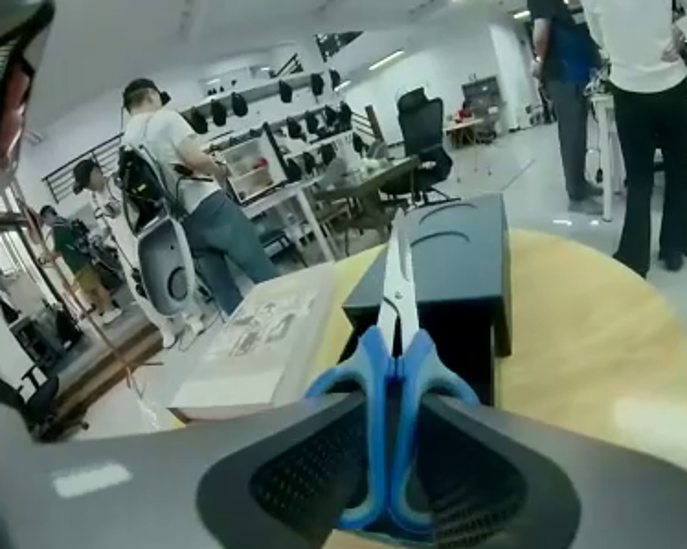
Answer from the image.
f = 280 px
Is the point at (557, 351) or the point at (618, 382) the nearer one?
The point at (618, 382)
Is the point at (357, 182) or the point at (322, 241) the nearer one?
The point at (357, 182)
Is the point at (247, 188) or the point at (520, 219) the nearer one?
The point at (520, 219)
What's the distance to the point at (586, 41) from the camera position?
90 centimetres
